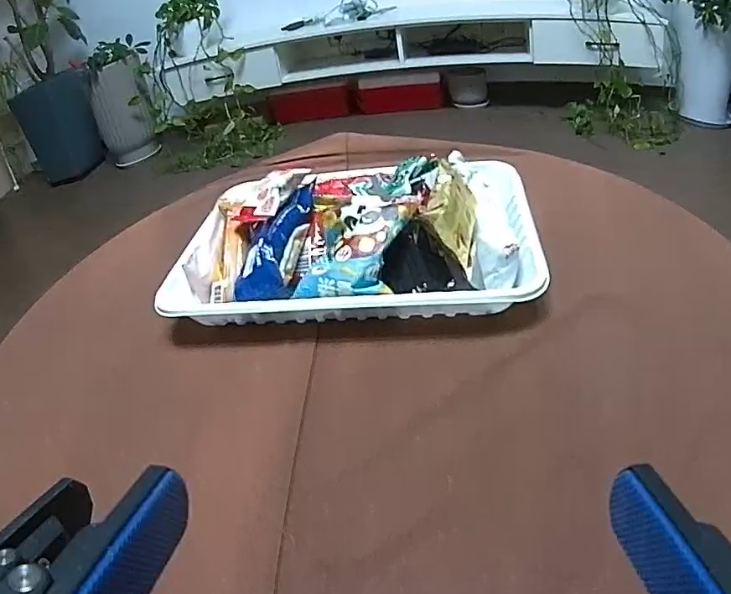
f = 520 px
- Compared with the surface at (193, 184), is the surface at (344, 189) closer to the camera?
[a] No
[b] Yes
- b
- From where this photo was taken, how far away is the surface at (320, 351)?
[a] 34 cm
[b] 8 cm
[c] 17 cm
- a
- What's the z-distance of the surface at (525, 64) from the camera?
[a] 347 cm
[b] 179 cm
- b
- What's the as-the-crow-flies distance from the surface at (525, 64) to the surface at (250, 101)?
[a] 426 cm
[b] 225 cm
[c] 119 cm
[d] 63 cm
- c
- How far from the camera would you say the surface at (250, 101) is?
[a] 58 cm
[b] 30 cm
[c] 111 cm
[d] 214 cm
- d
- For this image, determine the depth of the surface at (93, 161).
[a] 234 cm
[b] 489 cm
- a
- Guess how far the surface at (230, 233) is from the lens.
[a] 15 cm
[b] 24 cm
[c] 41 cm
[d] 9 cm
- c
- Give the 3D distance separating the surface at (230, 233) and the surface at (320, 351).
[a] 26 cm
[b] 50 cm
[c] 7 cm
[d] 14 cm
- d
